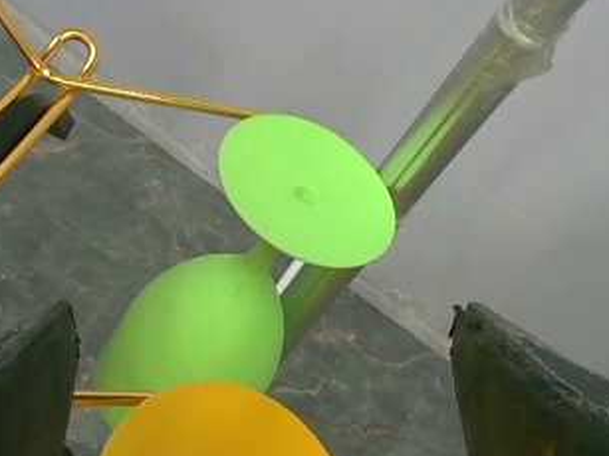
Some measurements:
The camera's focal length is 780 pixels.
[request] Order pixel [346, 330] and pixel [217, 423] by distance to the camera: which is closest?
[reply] pixel [217, 423]
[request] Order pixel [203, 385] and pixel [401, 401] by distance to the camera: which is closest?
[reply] pixel [203, 385]
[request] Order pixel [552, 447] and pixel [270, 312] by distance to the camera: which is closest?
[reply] pixel [552, 447]
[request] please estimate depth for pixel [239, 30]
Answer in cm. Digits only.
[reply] 57.7
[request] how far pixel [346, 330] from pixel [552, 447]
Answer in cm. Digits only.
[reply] 52.8
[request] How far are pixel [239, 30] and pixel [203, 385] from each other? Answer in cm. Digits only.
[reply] 40.6
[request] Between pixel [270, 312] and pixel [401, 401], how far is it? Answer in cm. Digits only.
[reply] 28.3
